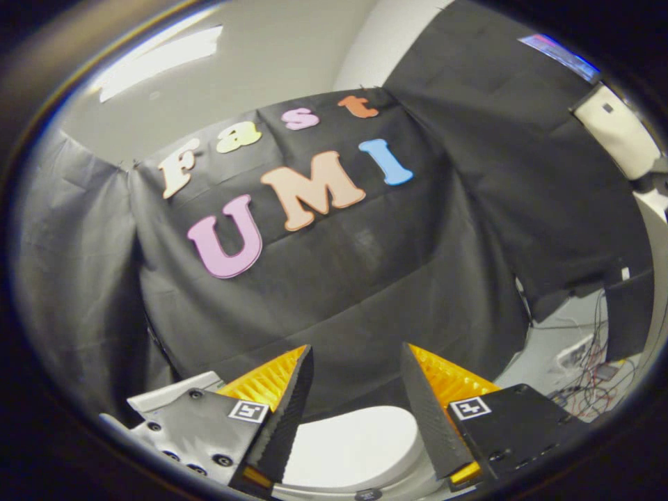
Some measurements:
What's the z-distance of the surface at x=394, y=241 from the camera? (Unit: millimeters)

I'd estimate 815 mm.

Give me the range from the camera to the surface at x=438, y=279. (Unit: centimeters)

78.7 cm.

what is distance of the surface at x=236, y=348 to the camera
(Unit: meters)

Estimated at 0.666 m.

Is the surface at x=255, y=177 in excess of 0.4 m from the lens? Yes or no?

Yes

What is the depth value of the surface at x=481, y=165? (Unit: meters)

That's 0.841 m.

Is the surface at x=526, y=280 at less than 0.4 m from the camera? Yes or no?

No

